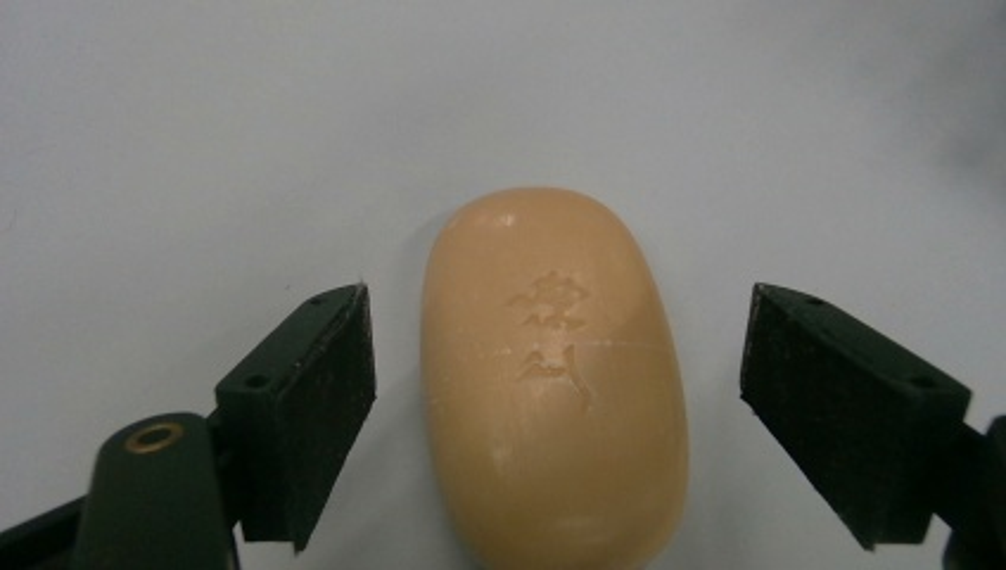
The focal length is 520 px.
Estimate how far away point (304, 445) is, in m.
0.071
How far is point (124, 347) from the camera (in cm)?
12.9
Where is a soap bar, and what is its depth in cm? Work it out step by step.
Position in the image: (558, 371)
Endpoints: (423, 378), (679, 378)
Span in pixels = 679 − 423 = 256 px
Real span ≈ 5.5 cm
Distance from the camera = focal length × real span ÷ span in pixels = 520 × 5.5 ÷ 256 = 11.2 cm
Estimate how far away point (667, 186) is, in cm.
15.8
